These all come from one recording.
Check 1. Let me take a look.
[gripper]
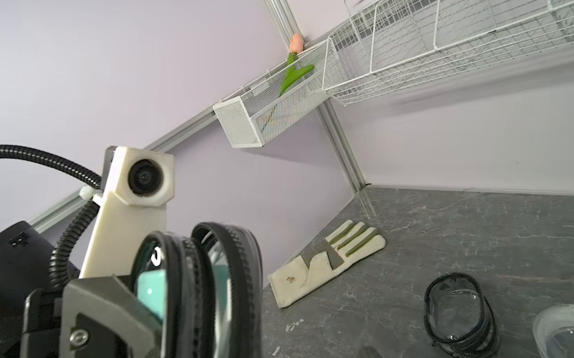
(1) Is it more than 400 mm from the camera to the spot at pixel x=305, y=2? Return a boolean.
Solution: True
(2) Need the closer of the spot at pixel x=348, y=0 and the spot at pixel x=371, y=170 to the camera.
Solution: The spot at pixel x=348, y=0.
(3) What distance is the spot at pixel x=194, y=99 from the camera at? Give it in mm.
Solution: Approx. 683 mm.
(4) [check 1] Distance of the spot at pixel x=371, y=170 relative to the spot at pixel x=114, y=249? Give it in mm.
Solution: Approx. 812 mm.
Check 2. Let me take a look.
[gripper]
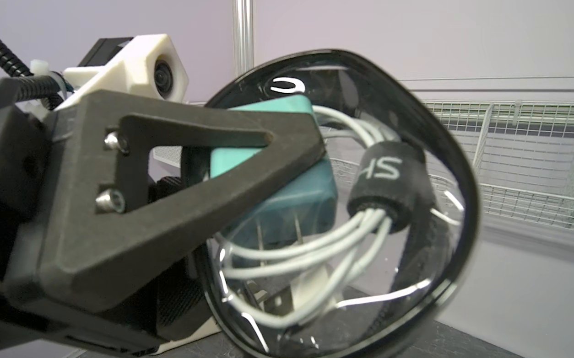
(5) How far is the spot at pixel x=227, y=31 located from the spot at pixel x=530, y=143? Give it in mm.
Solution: Approx. 646 mm.
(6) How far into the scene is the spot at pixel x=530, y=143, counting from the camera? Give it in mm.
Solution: Approx. 523 mm.
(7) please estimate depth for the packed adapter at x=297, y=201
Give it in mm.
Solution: Approx. 88 mm.
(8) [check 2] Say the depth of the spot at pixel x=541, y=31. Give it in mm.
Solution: Approx. 481 mm.
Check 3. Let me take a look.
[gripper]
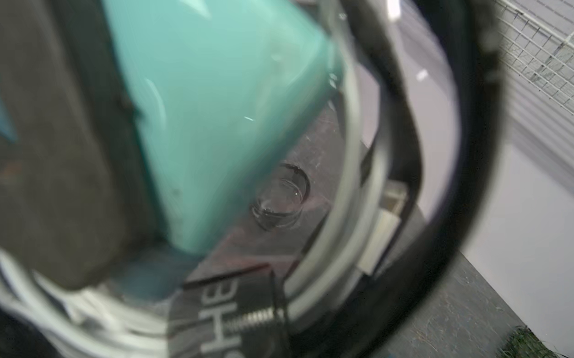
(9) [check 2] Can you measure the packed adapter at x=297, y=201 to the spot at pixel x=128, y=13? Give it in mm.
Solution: Approx. 625 mm.
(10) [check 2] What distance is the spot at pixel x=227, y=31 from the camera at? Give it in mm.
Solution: Approx. 761 mm.
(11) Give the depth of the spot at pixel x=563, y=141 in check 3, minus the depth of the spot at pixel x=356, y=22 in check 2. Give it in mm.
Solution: -155 mm.
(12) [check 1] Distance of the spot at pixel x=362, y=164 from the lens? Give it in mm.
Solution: Approx. 907 mm.
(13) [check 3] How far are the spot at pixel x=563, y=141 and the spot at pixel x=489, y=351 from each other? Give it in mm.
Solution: Approx. 297 mm.
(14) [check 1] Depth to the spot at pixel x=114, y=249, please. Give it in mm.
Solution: Approx. 149 mm.
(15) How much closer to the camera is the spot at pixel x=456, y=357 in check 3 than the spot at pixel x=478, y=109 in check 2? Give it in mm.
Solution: 110 mm.
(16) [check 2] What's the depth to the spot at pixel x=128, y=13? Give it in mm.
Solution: Approx. 554 mm.
